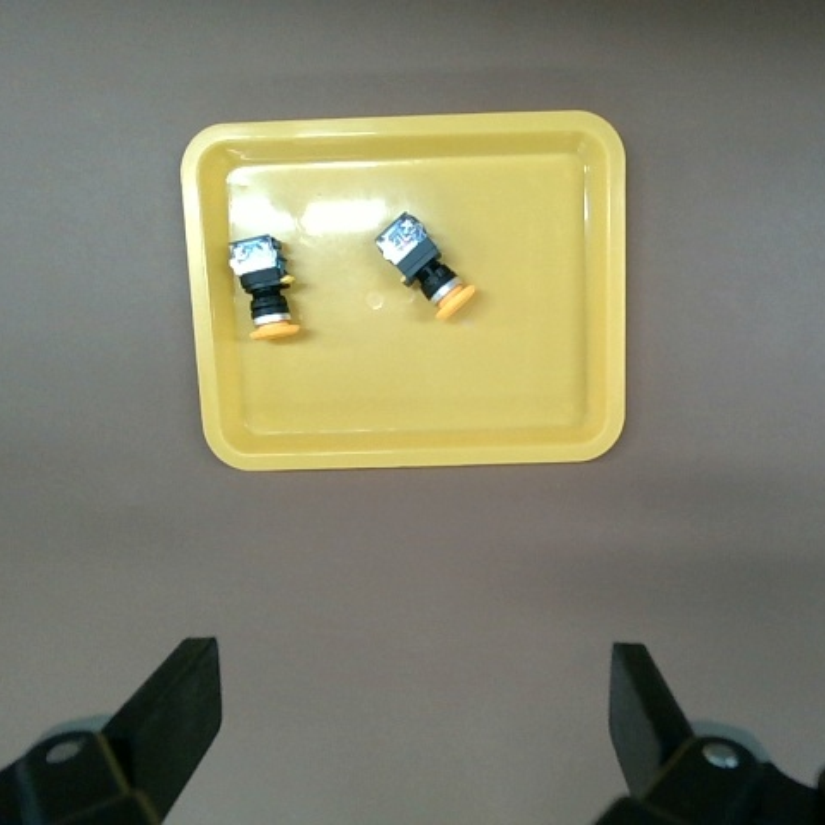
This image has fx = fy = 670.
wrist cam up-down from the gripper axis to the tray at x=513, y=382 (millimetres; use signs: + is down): -42
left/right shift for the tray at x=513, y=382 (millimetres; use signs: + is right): 54
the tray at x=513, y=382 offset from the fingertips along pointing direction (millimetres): 391
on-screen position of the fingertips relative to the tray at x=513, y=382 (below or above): below
